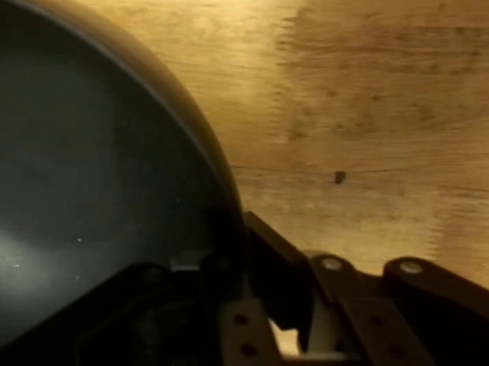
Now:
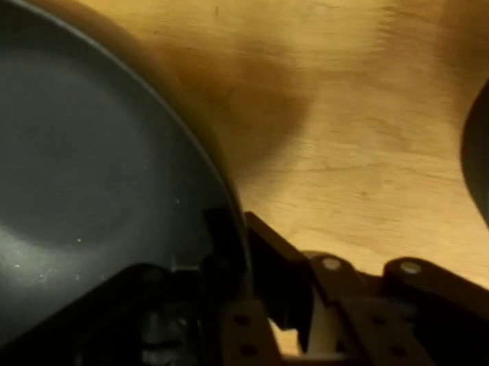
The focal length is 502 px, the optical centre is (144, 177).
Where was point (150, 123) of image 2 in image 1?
moved
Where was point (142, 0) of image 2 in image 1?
out of view
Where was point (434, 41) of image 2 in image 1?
out of view
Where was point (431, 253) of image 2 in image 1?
out of view
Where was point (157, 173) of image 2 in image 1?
moved
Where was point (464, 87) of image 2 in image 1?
out of view
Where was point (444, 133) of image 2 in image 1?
out of view
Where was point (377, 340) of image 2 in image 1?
on the gripper
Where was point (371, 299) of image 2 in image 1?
on the gripper
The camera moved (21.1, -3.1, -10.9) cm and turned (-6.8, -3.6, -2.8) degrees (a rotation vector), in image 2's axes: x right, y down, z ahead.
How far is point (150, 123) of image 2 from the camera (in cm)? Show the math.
Match in image 1: it moved, so can't triangulate
Depth by eye ≈ 16.9 cm
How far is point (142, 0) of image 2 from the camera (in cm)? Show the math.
Match in image 1: out of view, so can't triangulate
Depth by eye ≈ 24.4 cm
